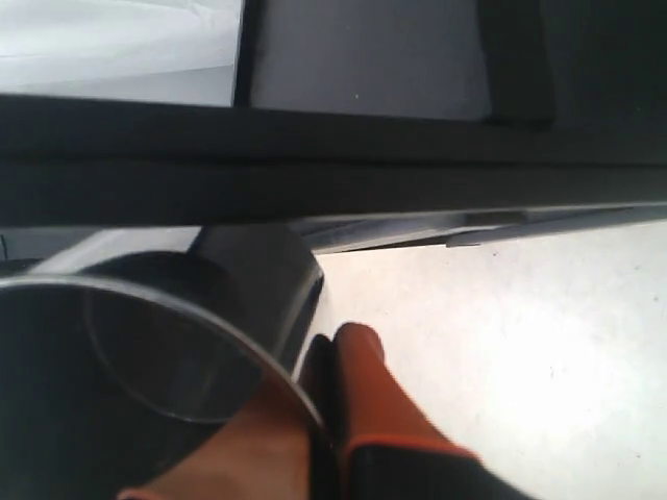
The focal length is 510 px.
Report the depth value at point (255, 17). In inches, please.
12.0

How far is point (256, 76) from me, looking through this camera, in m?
0.308

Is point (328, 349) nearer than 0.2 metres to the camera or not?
yes

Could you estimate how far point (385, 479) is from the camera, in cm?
6.2

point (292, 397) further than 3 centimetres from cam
yes

